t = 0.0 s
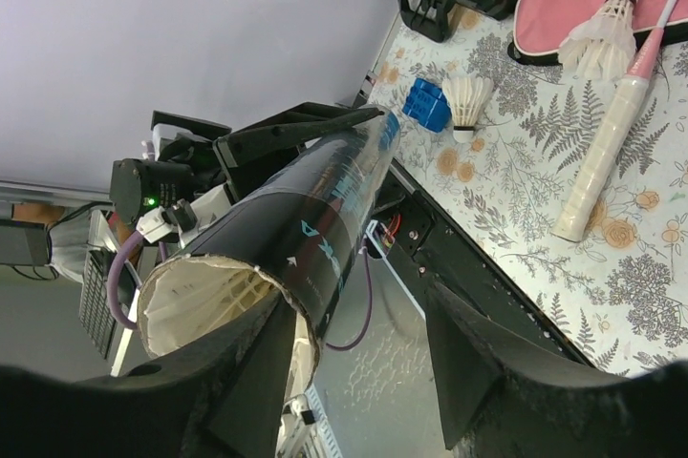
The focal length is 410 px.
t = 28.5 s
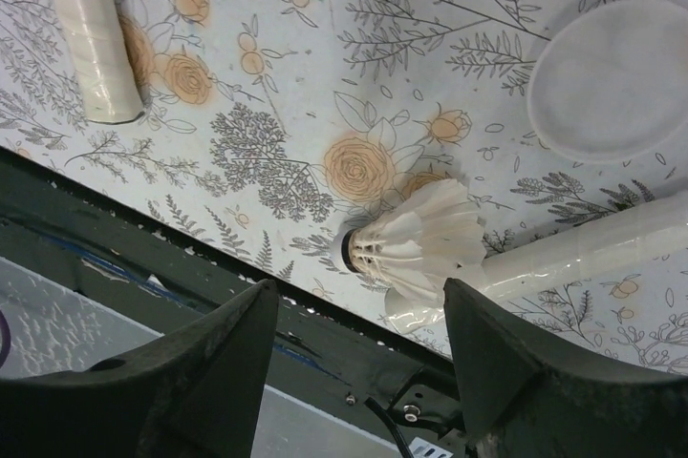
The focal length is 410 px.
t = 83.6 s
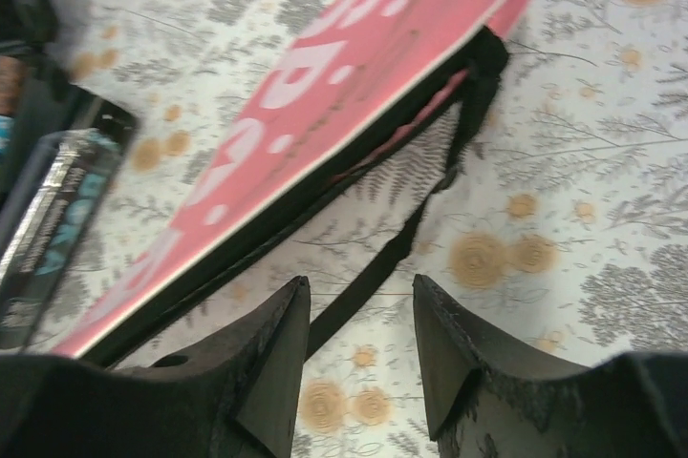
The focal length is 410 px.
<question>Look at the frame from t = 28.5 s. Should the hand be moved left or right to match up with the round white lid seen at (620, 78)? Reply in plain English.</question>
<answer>Right, judging by the image.</answer>
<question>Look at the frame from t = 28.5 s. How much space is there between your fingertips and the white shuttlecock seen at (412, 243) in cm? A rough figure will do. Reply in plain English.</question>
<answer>approx 7 cm</answer>
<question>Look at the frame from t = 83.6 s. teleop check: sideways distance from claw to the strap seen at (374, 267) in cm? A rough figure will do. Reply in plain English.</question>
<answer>Close to 1 cm to the right.</answer>
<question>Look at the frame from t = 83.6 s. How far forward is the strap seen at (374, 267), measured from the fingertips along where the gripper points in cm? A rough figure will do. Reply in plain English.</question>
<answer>12 cm or so.</answer>
